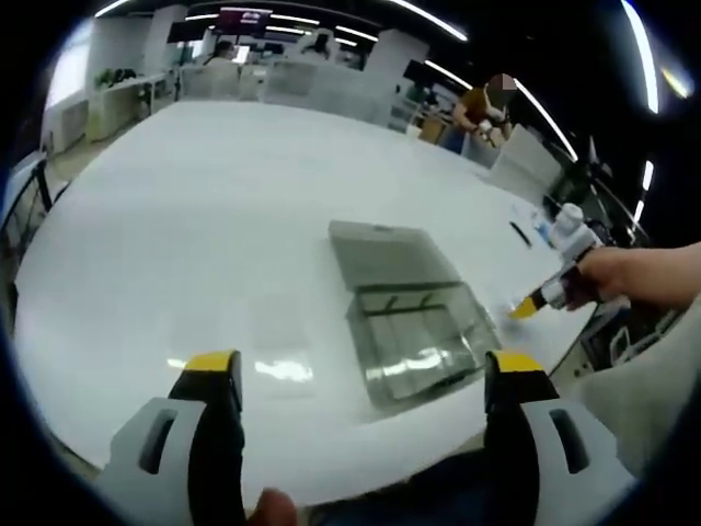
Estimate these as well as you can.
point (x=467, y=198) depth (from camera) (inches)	27
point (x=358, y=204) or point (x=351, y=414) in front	point (x=351, y=414)
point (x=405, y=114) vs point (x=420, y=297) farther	point (x=405, y=114)
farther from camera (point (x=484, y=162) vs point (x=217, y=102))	point (x=484, y=162)
